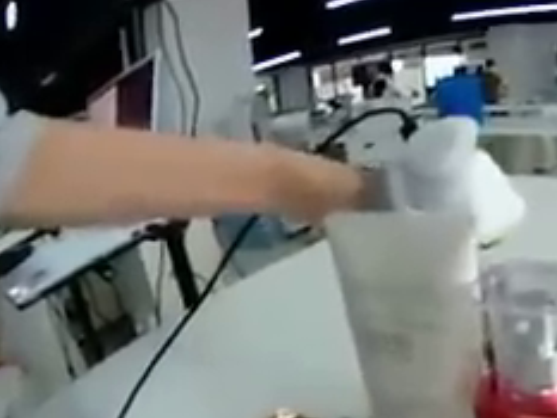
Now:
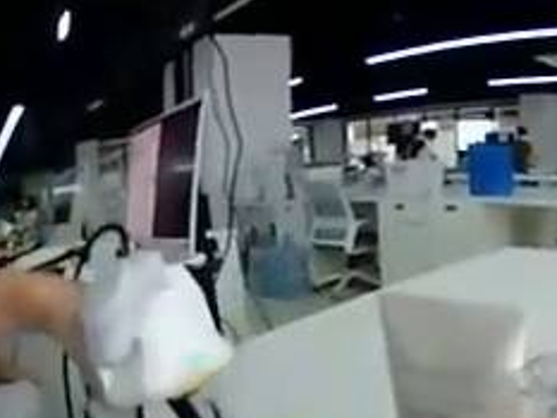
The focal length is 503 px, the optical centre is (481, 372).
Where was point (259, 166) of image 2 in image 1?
[222, 118]
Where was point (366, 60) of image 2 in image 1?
[327, 5]
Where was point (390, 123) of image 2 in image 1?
[355, 64]
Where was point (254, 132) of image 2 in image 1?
[213, 86]
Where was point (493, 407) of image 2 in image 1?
[449, 322]
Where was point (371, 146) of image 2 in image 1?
[338, 90]
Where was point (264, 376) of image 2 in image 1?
[237, 324]
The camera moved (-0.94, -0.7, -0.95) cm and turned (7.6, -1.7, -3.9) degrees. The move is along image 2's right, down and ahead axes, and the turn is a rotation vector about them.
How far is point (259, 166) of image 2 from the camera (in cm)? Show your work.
Match in image 1: (222, 118)
Lens distortion: too large to triangulate
Depth ~ 374.5 cm
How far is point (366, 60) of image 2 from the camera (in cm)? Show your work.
Match in image 1: (327, 5)
Lens distortion: too large to triangulate
Depth ~ 479.3 cm
